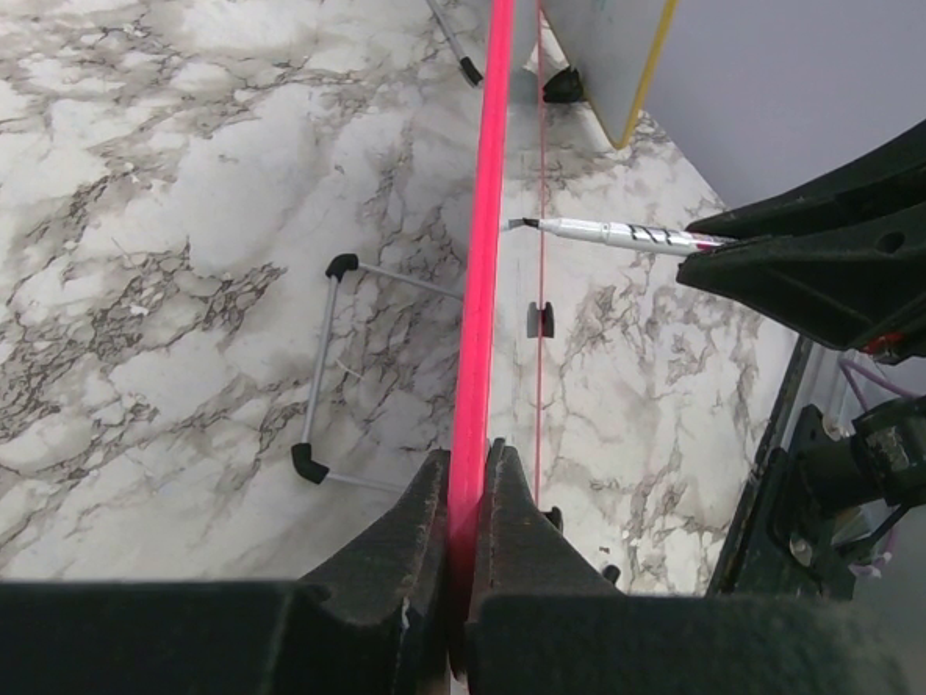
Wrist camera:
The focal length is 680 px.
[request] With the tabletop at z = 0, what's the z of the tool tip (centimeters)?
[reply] Roughly 23.0 centimeters.
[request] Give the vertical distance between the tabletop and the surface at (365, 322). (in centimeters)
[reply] Roughly 0.0 centimeters.
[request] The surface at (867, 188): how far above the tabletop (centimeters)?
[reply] Roughly 27.4 centimeters.
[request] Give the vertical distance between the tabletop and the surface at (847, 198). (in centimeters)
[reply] Roughly 26.6 centimeters.
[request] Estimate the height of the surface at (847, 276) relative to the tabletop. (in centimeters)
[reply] Roughly 25.3 centimeters.
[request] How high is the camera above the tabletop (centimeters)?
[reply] Roughly 34.9 centimeters.
